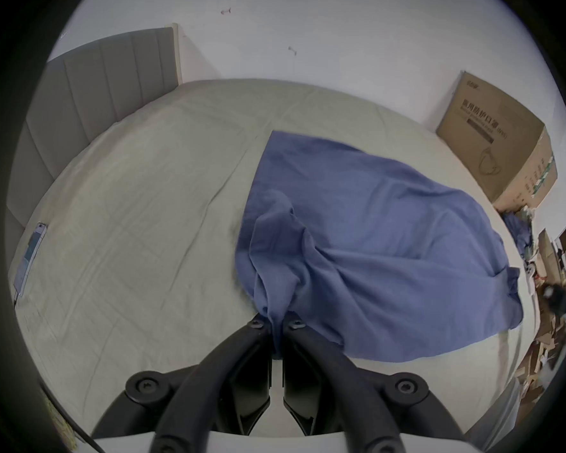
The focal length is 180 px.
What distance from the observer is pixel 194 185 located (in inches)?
8.37

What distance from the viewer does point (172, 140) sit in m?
0.278

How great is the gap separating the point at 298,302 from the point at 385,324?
89 millimetres

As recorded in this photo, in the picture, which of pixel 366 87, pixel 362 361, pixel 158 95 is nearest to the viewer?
pixel 362 361

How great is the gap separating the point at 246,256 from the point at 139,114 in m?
0.624

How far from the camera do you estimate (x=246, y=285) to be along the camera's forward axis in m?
0.144

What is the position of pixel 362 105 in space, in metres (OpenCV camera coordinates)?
(0.334, -0.512, 0.607)

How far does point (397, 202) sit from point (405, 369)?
0.225 metres

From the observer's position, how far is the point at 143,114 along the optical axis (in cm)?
38.5

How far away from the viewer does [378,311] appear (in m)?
0.143

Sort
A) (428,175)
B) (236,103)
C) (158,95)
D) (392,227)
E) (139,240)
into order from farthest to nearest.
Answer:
(158,95) > (236,103) > (428,175) > (392,227) > (139,240)

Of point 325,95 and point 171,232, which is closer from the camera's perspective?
point 171,232

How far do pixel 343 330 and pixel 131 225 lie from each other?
250mm

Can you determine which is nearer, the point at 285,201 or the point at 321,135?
the point at 285,201

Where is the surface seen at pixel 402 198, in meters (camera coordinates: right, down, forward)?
(0.191, -0.047, 0.249)

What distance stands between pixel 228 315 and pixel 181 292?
4.8cm

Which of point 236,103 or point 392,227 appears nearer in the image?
point 392,227

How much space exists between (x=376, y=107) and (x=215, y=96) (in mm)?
690

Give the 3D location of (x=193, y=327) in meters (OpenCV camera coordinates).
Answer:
(-0.073, 0.082, 0.121)

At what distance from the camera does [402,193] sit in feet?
0.827

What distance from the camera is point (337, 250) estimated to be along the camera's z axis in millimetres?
175

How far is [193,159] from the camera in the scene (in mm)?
245

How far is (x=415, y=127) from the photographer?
63.4 cm
